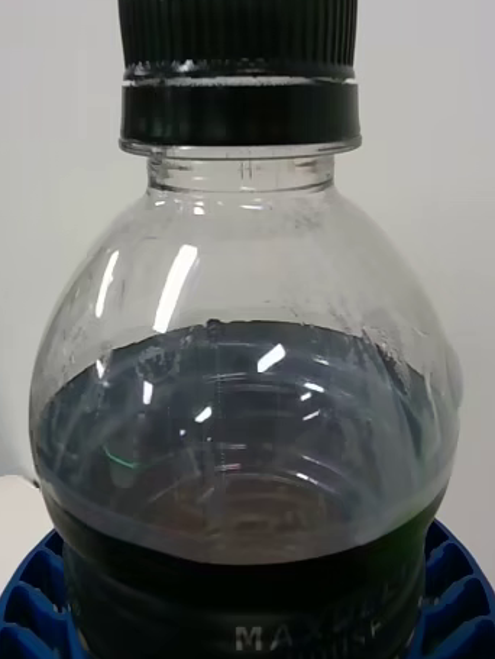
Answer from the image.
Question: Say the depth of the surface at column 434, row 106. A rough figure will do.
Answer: 0.31 meters

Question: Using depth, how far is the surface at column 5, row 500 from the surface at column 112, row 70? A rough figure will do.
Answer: 0.68 meters

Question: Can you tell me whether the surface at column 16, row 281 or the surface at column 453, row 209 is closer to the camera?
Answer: the surface at column 453, row 209

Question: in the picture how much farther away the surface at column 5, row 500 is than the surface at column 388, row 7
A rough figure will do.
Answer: 0.57 meters

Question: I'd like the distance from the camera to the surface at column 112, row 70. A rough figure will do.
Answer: 0.51 meters

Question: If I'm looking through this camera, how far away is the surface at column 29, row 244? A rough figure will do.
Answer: 0.73 meters

